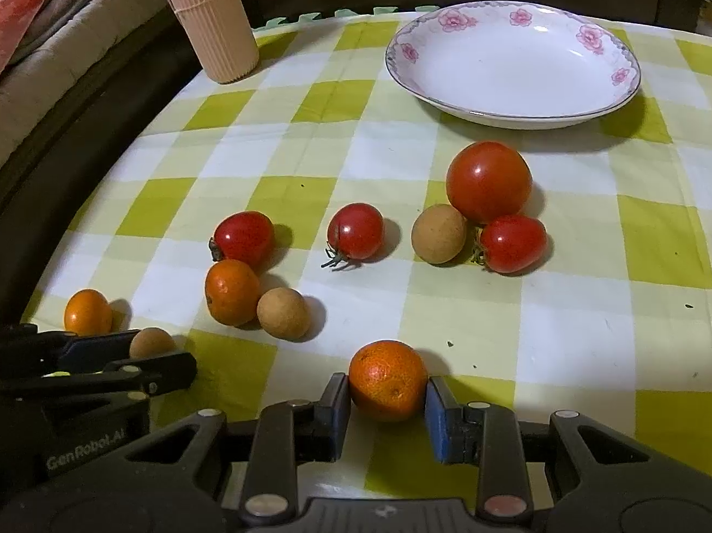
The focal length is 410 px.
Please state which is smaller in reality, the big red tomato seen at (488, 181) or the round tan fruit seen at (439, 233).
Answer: round tan fruit
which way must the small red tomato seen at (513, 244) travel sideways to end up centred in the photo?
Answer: left
